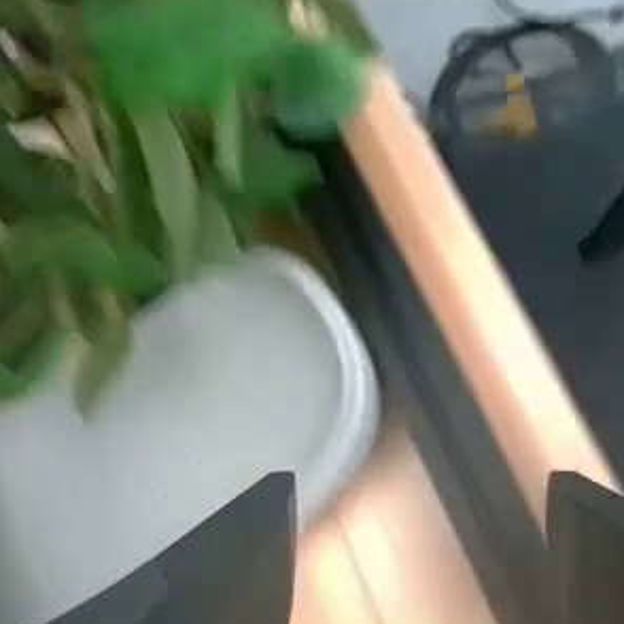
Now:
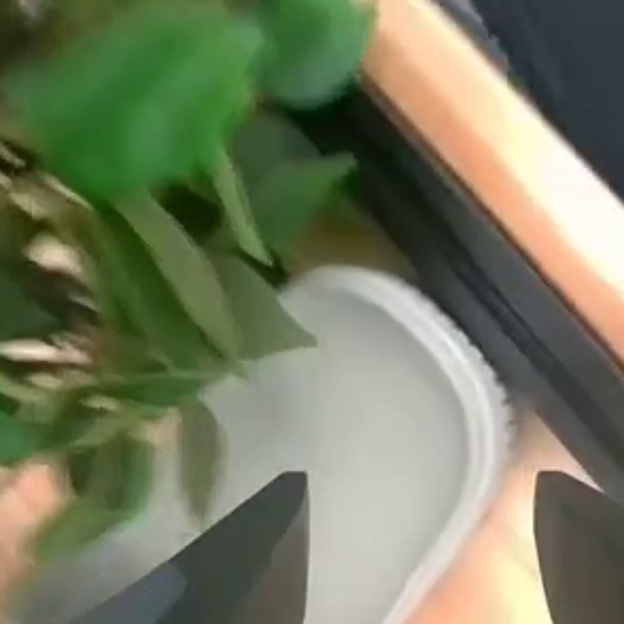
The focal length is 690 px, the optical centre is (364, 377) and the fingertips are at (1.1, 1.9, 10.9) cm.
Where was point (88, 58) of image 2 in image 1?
[153, 6]
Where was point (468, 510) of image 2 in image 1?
[322, 484]
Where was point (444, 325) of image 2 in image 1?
[348, 322]
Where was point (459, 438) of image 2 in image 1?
[329, 412]
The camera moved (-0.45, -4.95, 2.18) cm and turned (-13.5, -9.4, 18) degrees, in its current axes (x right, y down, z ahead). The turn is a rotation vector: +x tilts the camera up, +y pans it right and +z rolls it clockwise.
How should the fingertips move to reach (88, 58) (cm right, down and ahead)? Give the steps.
Match in image 1: (153, 6)
Lens distortion: small
Corrected for the turn = (153, 6) rotated by (13.5, 9.4, -18) degrees = (107, -126)
Parallax in y = -126 - 58 = -184 px
Pixels from centre = -126 - 377 = -503 px
Depth = (focal length * move down - pixels from centre * move ahead) / parallax = (690 * (-4.95) - (-503) * 2.18) / (-184) = (-3415.5 - (-1096.54)) / (-184) = -2318.96 / (-184) = 12.6 cm
Right of the camera = (x - centre x) * depth / focal length = (88 - 364) * 12.6 / 690 = -5.0 cm
Down from the camera = (y - centre y) * depth / focal length = (58 - 377) * 12.6 / 690 = -5.8 cm
Offset = (right, down, depth) - fingertips = (-5.0, -5.8, 12.6) - (1.1, 1.9, 10.9) = (-6.1, -7.7, 1.7) cm
Is that point where the fingertips would close? no
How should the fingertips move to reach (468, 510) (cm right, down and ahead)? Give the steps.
Match in image 1: (322, 484)
Lens distortion: small
Corrected for the turn = (322, 484) rotated by (13.5, 9.4, -18) degrees = (444, 313)
Parallax in y = 313 - 510 = -197 px
Pixels from centre = 313 - 377 = -64 px
Depth = (focal length * move down - pixels from centre * move ahead) / parallax = (690 * (-4.95) - (-64) * 2.18) / (-197) = (-3415.5 - (-139.52)) / (-197) = -3275.98 / (-197) = 16.6 cm
Right of the camera = (x - centre x) * depth / focal length = (468 - 364) * 16.6 / 690 = 2.5 cm
Down from the camera = (y - centre y) * depth / focal length = (510 - 377) * 16.6 / 690 = 3.2 cm
Offset = (right, down, depth) - fingertips = (2.5, 3.2, 16.6) - (1.1, 1.9, 10.9) = (1.4, 1.3, 5.7) cm
Is that point where the fingertips would close? no
